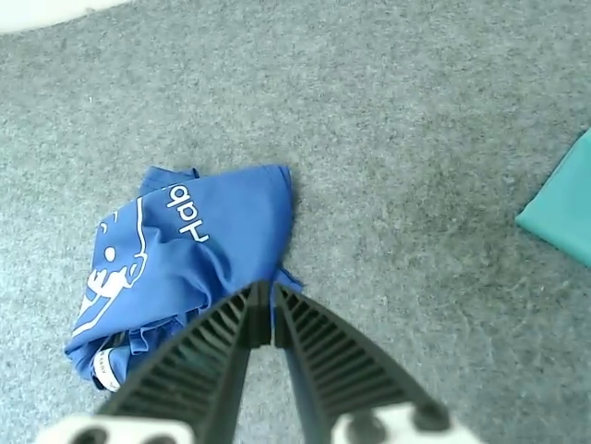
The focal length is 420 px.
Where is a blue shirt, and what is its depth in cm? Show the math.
Location: (195, 244)
Edge pixels: (80, 308), (293, 192)
Size in pixels = √((293 - 80)² + (308 - 192)²) = 243 px
Physical size ≈ 19.2 cm
Depth = focal length · physical size / size in pixels = 420 · 19.2 / 243 = 33.2 cm
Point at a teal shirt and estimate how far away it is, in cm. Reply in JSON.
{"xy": [565, 223], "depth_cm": 29.3}
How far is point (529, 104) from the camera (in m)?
0.327
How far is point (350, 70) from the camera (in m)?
0.371
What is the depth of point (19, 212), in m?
0.412
